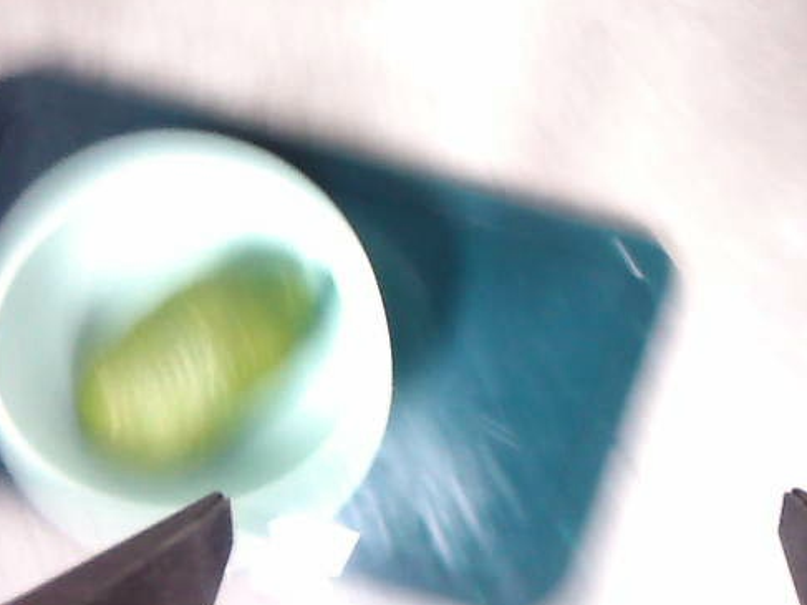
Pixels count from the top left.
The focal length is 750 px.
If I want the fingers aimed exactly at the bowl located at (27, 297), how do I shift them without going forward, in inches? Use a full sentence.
To line the gripper up with the bowl located at (27, 297), it should move 5.6 inches to the left and 0.1 inches up.
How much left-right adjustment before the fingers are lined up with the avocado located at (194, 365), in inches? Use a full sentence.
I need to move sideways to line up with the avocado located at (194, 365), and the move is 3.7 inches to the left.
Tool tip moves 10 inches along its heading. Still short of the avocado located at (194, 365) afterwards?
No.
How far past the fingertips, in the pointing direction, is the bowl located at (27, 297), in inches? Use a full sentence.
Along the tool axis, the bowl located at (27, 297) sits beyond the tool tip by 4.2 inches.
